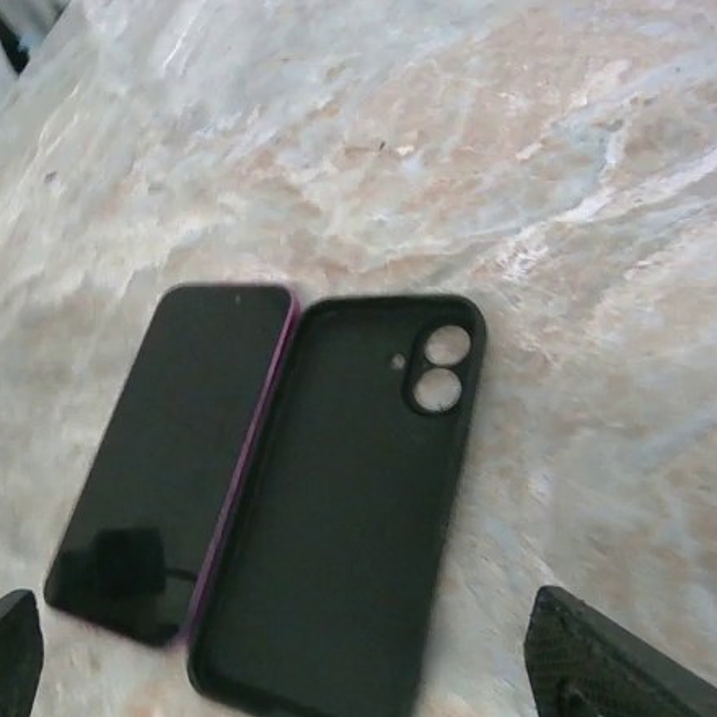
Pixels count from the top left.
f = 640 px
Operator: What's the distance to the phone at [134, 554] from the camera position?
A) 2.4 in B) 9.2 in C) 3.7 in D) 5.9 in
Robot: B
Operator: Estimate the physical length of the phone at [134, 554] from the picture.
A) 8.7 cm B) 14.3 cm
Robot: B
